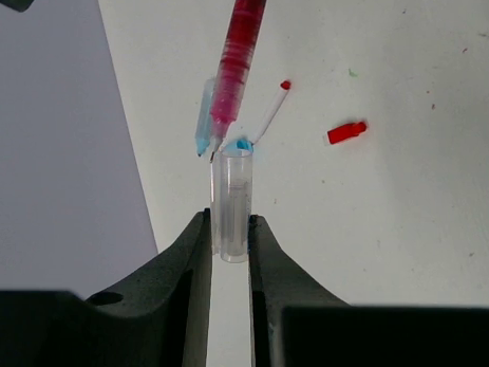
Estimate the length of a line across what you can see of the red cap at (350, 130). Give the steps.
Physical size: about 3.5 cm
Opposite edges: (327, 138), (366, 125)
Apparent size = sqrt((366 - 327)^2 + (138 - 125)^2) = 41 px
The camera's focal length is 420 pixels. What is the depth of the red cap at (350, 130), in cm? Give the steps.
Depth = focal length * physical size / apparent size = 420 * 3.5 / 41 = 35.9 cm
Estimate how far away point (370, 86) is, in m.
0.335
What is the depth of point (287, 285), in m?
0.085
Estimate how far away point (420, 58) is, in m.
0.298
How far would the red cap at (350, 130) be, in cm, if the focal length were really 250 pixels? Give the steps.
Depth = focal length * physical size / apparent size = 250 * 3.5 / 41 = 21.3 cm
